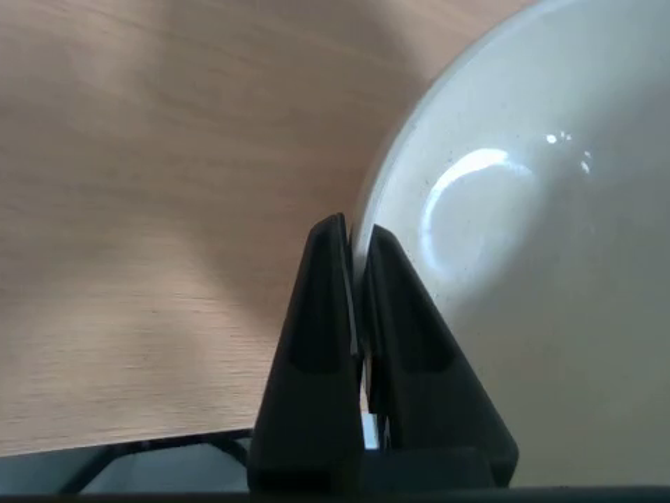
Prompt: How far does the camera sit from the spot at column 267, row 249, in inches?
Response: 6.2 inches

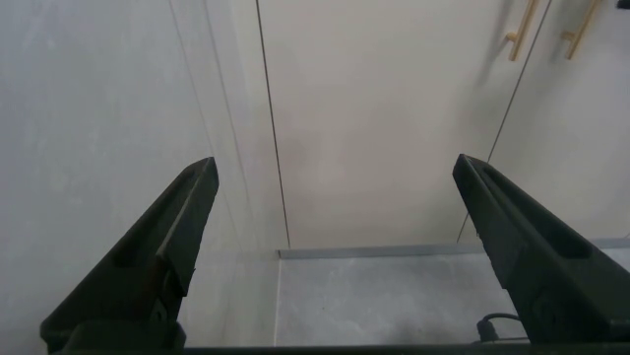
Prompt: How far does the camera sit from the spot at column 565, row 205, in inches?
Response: 27.6 inches

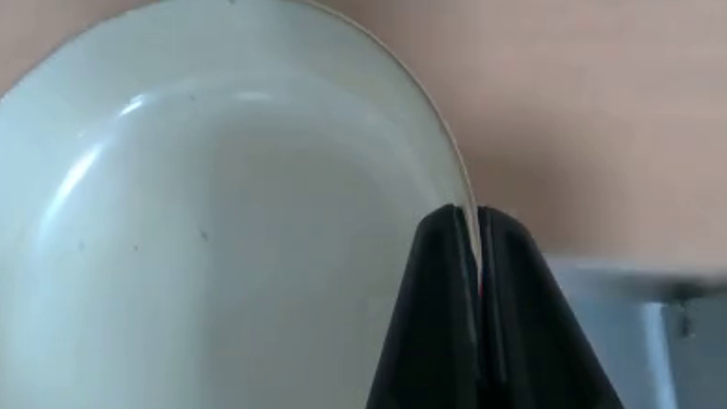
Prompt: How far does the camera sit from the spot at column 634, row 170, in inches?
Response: 6.7 inches

